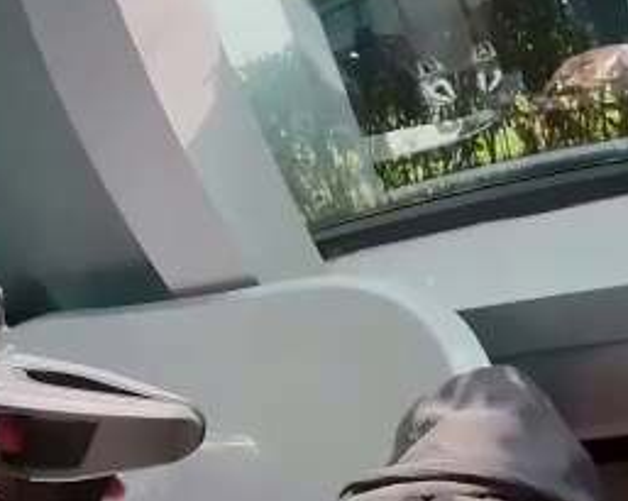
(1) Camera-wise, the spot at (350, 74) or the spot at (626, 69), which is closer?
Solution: the spot at (626, 69)
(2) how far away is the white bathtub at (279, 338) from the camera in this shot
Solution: about 21.5 inches
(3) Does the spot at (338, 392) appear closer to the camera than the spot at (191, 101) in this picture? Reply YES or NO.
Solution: YES
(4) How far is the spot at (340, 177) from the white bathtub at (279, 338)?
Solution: about 18.1 inches
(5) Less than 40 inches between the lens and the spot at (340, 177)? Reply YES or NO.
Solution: YES
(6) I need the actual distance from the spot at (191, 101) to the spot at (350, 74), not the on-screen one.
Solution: about 13.3 inches
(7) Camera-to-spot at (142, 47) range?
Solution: about 20.0 inches
